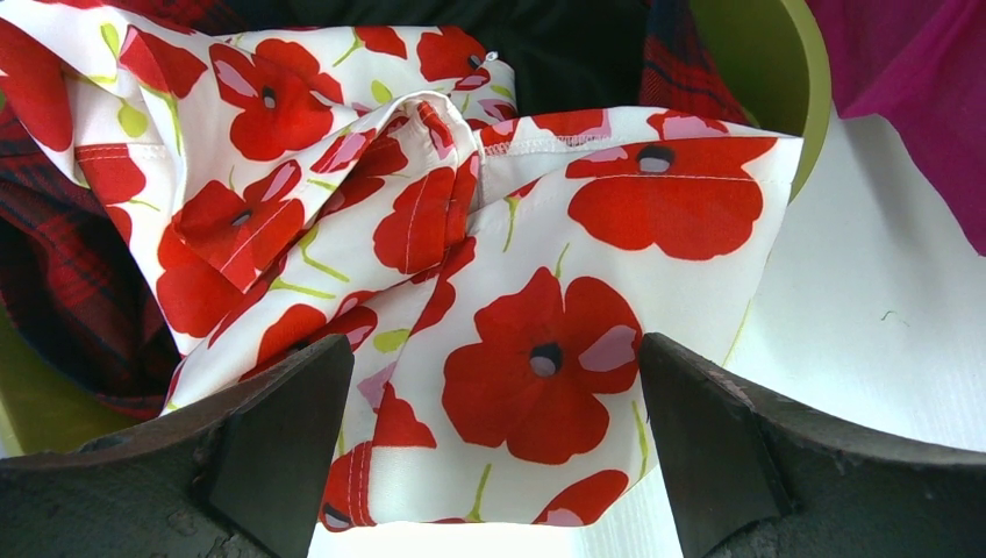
**Question:** Pulling the plaid garment @ <683, 86> to centre it in the picture: is the leading edge its left or right side?
**Answer:** left

**Question:** Turning the picture 90 degrees clockwise into portrait, which half would hold the plaid garment @ <683, 86>, the bottom or top?
**Answer:** bottom

